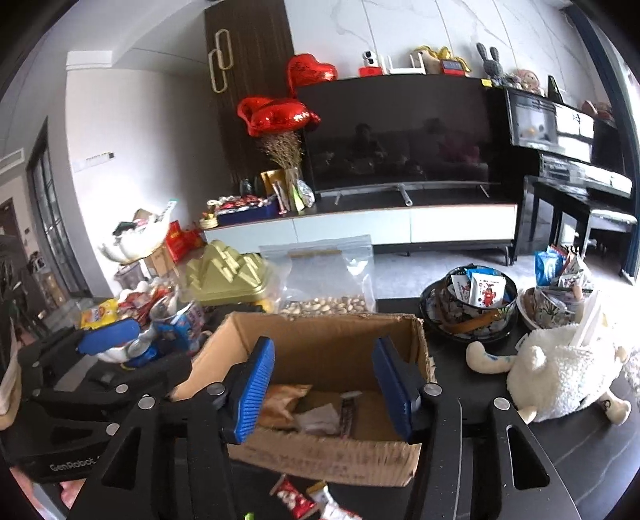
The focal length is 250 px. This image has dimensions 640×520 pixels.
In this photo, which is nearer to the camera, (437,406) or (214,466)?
(214,466)

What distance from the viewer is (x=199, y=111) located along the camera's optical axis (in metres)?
2.48

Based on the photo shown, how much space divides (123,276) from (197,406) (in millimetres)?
2223

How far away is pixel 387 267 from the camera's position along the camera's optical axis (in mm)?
1407

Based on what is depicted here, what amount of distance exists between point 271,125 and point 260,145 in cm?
34.3

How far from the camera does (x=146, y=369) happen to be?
0.312 feet

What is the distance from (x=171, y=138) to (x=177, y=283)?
2710 millimetres

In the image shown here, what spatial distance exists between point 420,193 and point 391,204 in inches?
10.58

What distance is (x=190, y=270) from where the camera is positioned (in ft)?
1.53

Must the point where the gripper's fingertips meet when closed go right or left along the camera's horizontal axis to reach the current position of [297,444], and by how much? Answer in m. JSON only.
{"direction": "left", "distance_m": 0.020}

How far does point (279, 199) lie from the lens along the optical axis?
1.42m

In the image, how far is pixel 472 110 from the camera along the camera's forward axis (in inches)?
40.56

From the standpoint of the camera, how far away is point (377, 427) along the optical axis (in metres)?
0.27

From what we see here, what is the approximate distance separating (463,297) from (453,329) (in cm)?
6.0

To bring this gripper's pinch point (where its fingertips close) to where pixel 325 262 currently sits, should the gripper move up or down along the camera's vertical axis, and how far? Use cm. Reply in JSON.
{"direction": "up", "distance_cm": 5.9}

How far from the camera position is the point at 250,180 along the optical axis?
64.04 inches

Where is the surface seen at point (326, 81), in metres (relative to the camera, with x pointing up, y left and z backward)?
(1.150, -0.016, -1.126)

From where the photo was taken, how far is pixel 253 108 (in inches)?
48.15

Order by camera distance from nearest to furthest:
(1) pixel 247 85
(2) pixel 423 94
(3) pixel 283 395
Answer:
(3) pixel 283 395 → (2) pixel 423 94 → (1) pixel 247 85

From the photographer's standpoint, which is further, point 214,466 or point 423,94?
point 423,94

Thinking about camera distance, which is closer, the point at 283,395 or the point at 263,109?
the point at 283,395

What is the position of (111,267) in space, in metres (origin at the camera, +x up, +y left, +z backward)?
(0.075, 1.876, -1.580)

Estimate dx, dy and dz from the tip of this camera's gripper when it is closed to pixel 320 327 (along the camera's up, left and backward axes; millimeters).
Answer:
(-22, 5, -145)

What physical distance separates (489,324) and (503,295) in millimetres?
61

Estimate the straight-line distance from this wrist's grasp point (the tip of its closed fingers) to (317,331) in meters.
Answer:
0.15

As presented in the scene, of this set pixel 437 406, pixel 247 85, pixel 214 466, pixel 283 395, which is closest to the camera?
pixel 214 466

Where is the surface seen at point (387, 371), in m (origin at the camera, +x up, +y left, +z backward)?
(-0.040, -0.026, -0.094)
